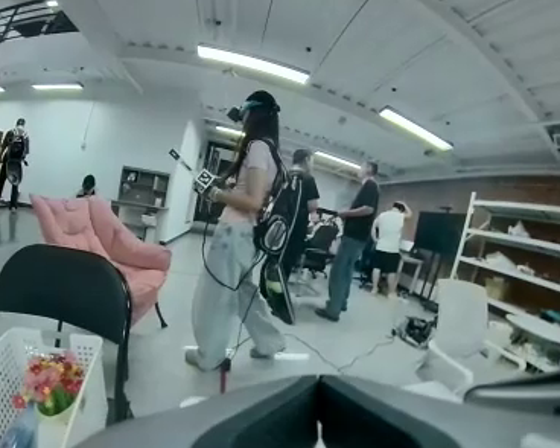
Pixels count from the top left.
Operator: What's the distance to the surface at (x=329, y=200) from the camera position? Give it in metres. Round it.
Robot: 6.18 m.
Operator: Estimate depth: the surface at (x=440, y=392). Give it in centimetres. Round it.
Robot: 62 cm.
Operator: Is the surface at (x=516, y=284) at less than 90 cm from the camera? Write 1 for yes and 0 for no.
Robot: 0
